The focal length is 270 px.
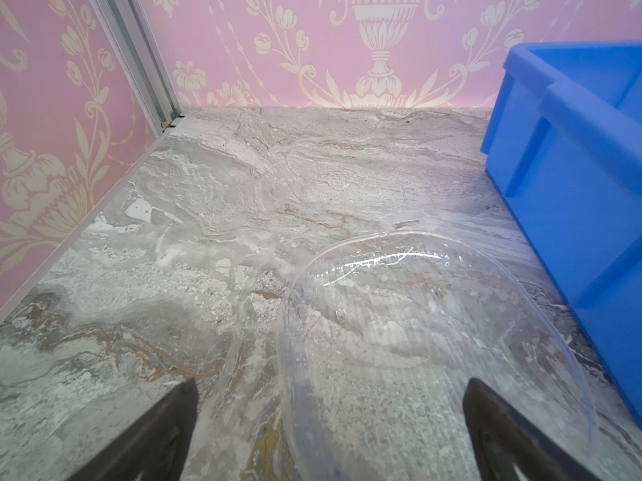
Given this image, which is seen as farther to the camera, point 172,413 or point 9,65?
point 9,65

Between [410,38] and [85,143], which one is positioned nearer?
[85,143]

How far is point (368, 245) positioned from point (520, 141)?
0.454ft

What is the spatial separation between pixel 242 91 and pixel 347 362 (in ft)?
1.306

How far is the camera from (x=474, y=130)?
320 mm

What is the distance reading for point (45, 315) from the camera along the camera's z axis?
189 mm

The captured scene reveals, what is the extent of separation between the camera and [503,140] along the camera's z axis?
0.231 metres

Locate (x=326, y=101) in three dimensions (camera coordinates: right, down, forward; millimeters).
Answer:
(10, -195, 410)

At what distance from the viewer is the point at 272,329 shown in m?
0.174

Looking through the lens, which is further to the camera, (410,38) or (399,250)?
(410,38)

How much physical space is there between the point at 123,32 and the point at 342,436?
475mm

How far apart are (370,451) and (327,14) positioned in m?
0.414

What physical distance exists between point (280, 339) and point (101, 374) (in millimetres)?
102

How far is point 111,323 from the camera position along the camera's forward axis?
18.3cm

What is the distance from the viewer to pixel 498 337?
16.2 centimetres

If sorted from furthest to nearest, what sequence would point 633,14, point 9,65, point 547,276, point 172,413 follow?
1. point 633,14
2. point 9,65
3. point 547,276
4. point 172,413

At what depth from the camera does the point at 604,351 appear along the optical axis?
0.474 feet

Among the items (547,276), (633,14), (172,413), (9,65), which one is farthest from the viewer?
(633,14)

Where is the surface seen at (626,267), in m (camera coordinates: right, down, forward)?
(0.146, 0.012, 0.126)

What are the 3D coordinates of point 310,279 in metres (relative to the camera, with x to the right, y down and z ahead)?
(-0.007, 0.026, 0.196)

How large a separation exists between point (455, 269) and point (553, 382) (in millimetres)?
78

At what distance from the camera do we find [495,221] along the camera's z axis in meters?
0.223

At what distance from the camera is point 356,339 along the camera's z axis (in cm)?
16.6
